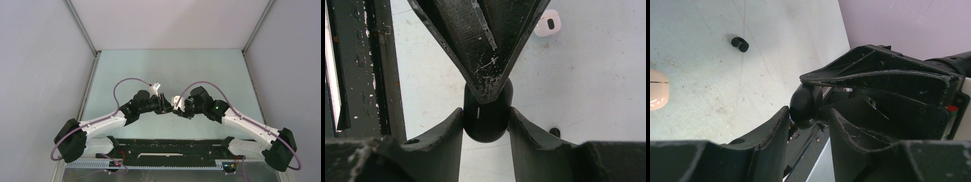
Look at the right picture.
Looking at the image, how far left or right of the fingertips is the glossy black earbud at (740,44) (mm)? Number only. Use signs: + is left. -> 112
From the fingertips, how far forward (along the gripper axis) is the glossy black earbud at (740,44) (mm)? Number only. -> 144
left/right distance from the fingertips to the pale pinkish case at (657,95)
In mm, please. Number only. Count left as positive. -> 155
